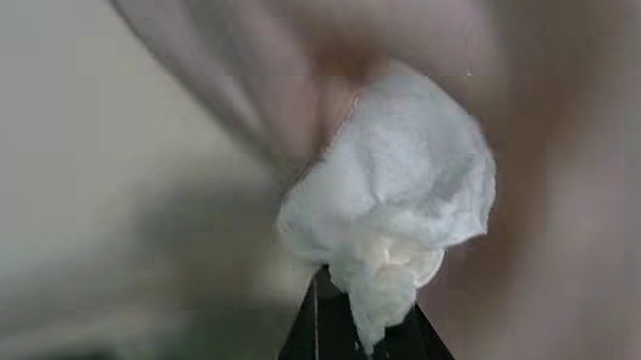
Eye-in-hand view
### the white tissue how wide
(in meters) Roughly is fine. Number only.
0.03

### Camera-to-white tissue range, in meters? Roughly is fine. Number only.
0.09

